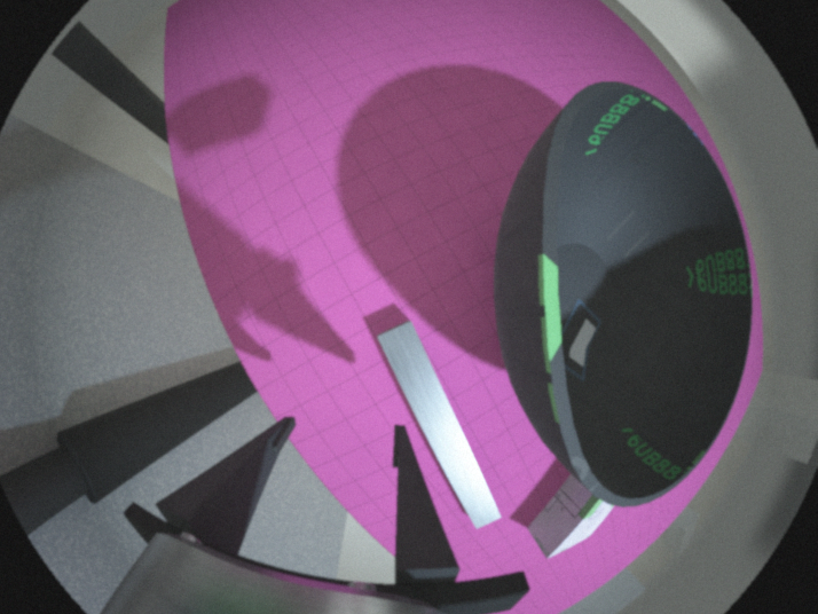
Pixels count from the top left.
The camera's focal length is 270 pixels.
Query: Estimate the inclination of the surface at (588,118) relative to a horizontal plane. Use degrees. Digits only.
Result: 85
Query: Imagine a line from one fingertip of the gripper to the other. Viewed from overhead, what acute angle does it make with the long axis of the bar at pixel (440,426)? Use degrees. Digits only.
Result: 64
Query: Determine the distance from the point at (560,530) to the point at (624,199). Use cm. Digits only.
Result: 20.9
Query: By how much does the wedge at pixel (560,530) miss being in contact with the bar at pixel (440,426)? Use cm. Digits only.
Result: 4.3
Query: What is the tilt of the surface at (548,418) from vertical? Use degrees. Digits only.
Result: 1
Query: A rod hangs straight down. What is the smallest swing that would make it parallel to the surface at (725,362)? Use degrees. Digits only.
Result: 3
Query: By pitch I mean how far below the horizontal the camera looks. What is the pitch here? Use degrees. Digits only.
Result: 86
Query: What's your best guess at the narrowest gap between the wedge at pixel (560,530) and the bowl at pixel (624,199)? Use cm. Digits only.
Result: 3.9
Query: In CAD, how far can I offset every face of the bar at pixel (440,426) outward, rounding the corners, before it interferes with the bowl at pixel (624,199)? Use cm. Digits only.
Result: 3.6
